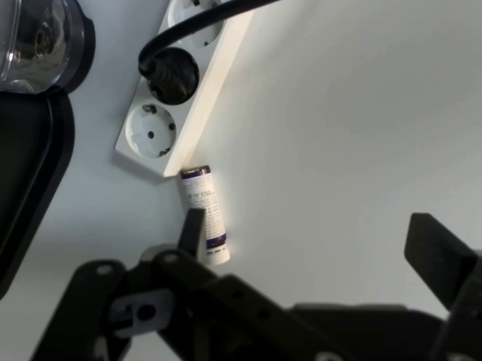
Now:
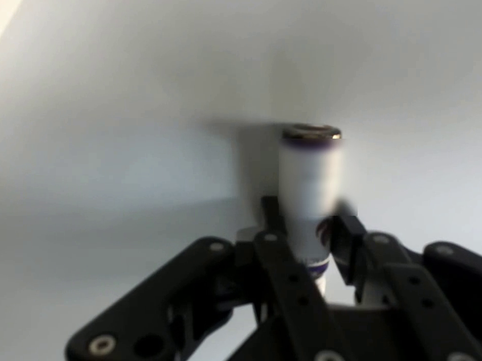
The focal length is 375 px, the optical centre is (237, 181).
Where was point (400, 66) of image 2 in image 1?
[423, 78]
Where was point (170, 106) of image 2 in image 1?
[291, 130]
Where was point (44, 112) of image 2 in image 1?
[231, 146]
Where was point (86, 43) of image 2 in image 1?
[247, 108]
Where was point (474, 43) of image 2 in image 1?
[471, 53]
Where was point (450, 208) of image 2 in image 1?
out of view
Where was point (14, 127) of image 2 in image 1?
[218, 155]
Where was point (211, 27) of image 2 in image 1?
[306, 85]
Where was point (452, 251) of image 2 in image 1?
on the gripper
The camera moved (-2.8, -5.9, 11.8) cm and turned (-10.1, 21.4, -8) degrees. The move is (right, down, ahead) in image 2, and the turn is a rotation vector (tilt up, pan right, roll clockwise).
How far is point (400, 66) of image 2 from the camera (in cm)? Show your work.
In image 1: (423, 78)
Lens distortion: small
Without the rotation = (423, 78) rotated by (10.1, -21.4, 8) degrees = (291, 35)
Parallax in x = 291 − 400 = -109 px
Pixels from centre = 291 − 237 = 54 px
Depth = (focal length × move right − pixels from centre × move ahead) ÷ parallax = (375 × (-2.8) − 54 × 11.8) ÷ (-109) = (-1050 − 637.2) ÷ (-109) = -1687.2 ÷ (-109) = 15.5 cm
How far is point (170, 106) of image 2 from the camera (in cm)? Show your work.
In image 1: (291, 130)
Lens distortion: small
Without the rotation = (291, 130) rotated by (10.1, -21.4, 8) degrees = (160, 57)
Parallax in y = 57 − 106 = -49 px
Pixels from centre = 57 − 181 = -124 px
Depth = (focal length × move down − pixels from centre × move ahead) ÷ parallax = (375 × (-5.9) − (-124) × 11.8) ÷ (-49) = (-2212.5 − (-1463.2)) ÷ (-49) = -749.3 ÷ (-49) = 15.3 cm
